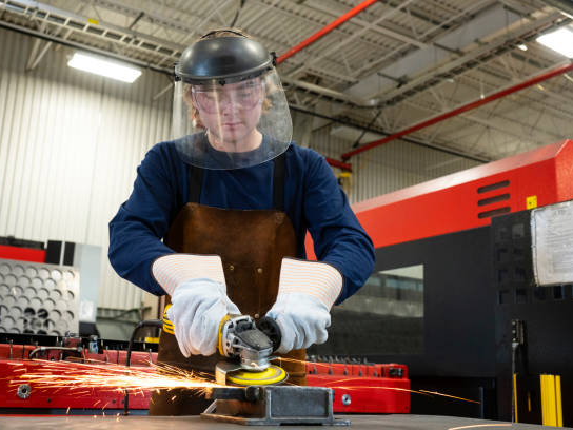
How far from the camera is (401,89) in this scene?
30.4 ft

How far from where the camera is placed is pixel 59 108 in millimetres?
8662

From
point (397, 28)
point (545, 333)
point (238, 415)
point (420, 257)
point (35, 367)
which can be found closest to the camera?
point (238, 415)

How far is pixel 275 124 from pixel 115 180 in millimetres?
7541

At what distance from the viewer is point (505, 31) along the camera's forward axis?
7948mm

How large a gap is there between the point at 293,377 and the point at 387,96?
847 centimetres

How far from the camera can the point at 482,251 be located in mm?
3087

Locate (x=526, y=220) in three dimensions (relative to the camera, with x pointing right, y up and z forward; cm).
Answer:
(106, -3, 280)

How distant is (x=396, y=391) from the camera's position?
10.0 feet

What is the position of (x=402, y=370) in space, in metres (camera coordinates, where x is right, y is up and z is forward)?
(0.58, -0.77, 3.14)

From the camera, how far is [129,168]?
9041 mm

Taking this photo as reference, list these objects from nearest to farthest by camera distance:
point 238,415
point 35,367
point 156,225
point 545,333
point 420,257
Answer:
1. point 238,415
2. point 156,225
3. point 35,367
4. point 545,333
5. point 420,257

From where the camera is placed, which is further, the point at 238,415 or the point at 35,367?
the point at 35,367

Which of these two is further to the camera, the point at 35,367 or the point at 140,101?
the point at 140,101

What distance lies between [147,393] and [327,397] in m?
1.24

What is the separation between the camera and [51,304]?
300 cm

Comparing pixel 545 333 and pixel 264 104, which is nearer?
pixel 264 104

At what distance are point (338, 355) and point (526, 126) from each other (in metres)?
8.26

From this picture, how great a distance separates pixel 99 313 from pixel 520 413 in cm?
694

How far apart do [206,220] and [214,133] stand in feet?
0.77

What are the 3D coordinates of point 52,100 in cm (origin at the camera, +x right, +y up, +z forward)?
(-322, 157, 863)

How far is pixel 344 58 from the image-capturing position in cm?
884

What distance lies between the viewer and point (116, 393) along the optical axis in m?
2.30
